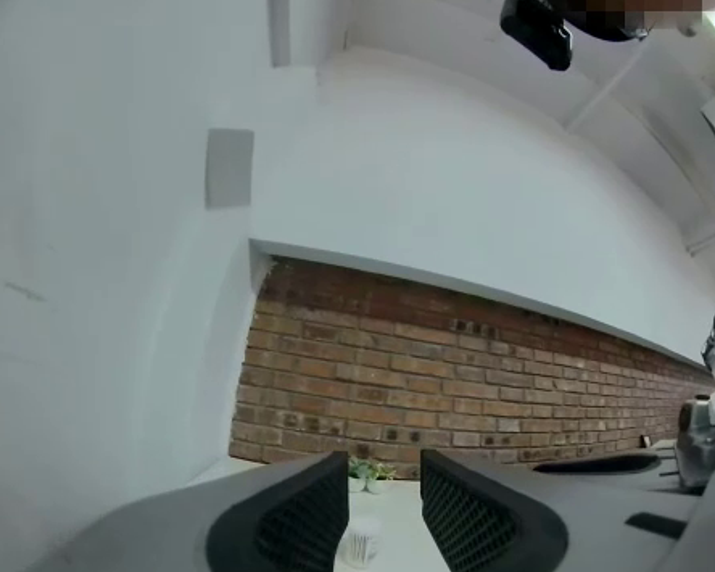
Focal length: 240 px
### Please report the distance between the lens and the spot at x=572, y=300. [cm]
76.5 cm, roughly.

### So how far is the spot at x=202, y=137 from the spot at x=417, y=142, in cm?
It comes to 79.0 cm.

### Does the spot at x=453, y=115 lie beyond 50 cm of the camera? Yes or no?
yes

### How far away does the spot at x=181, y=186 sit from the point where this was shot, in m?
The depth is 0.566 m.

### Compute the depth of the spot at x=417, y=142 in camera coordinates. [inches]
38.1 in from the camera.

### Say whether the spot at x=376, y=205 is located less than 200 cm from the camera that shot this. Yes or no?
yes

